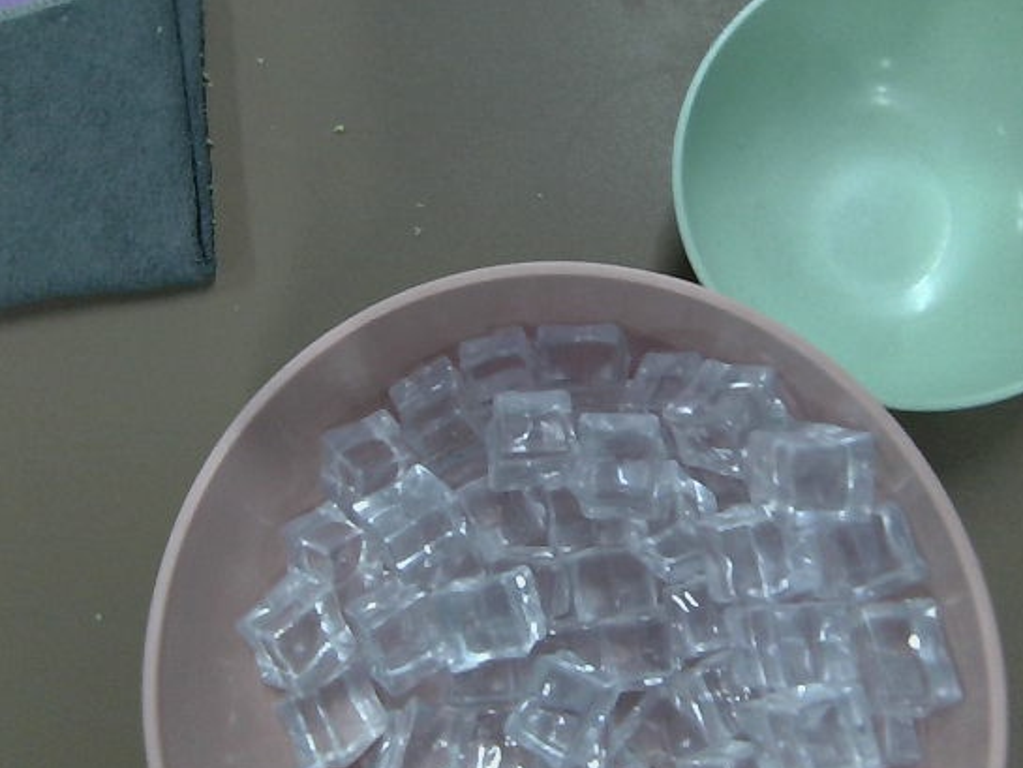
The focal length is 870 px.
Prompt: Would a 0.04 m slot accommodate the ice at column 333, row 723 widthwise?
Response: yes

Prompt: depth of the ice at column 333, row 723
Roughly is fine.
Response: ~25 cm

